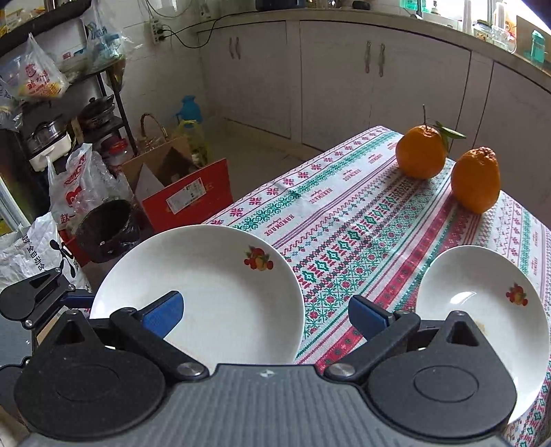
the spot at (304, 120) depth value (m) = 1.220
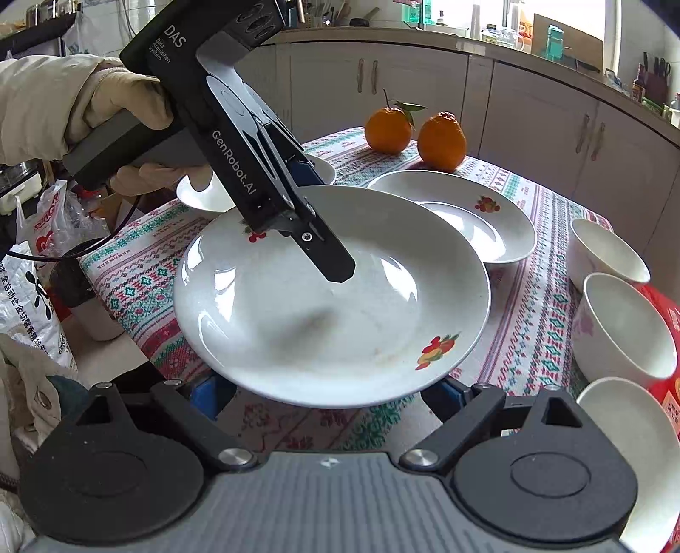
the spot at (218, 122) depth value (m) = 0.118
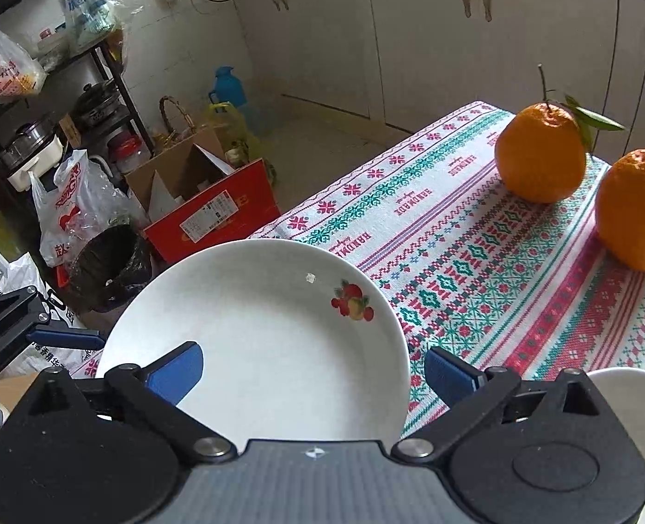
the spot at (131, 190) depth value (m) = 0.882
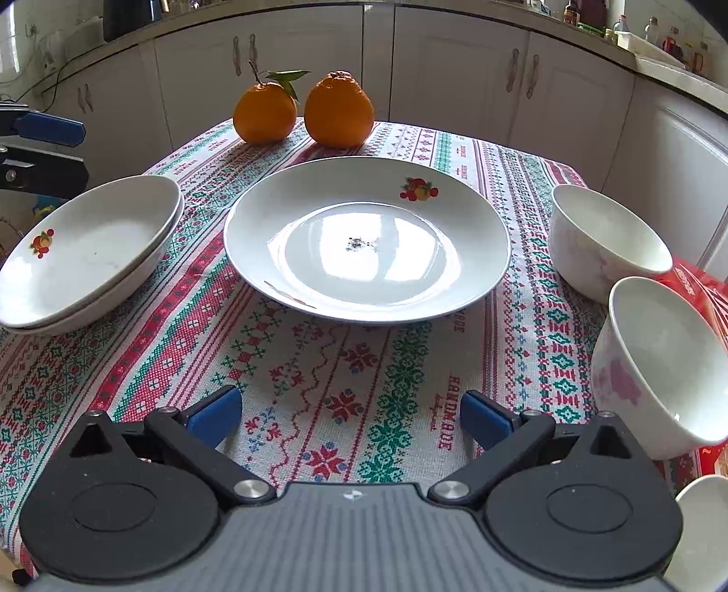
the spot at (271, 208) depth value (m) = 0.234
